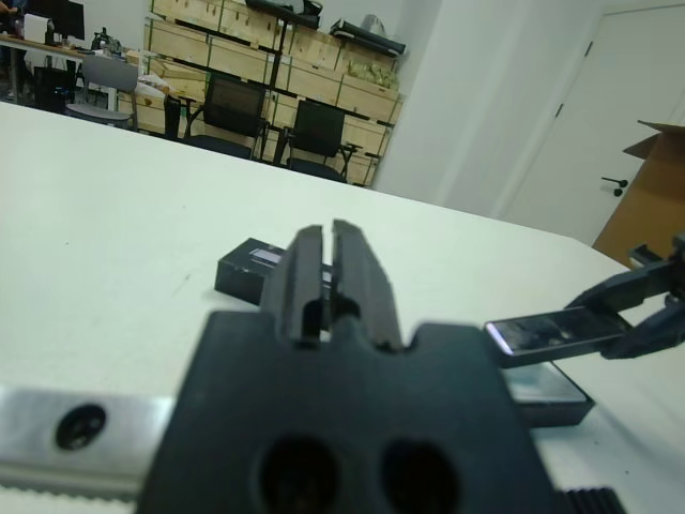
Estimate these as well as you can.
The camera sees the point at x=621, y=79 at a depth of 191 cm.
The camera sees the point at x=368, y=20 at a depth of 255 cm.
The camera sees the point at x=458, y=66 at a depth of 237 cm.
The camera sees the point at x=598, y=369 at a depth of 28 cm.
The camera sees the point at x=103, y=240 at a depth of 25 cm.
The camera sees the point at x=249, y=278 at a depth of 22 cm.
